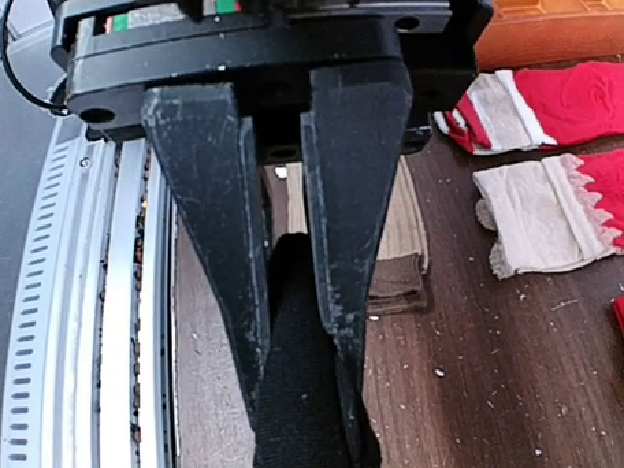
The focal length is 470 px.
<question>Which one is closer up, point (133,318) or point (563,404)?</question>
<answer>Point (563,404)</answer>
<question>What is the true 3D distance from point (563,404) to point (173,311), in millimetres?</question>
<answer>About 244 millimeters</answer>
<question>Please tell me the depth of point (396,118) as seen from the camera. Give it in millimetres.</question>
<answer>About 86 millimeters</answer>
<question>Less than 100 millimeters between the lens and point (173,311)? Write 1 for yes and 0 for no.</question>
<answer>0</answer>
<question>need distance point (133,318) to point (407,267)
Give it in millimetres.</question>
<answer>About 181 millimeters</answer>
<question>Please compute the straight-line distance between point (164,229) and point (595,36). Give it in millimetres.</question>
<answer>About 395 millimeters</answer>
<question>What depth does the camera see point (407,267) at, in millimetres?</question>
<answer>About 267 millimeters</answer>
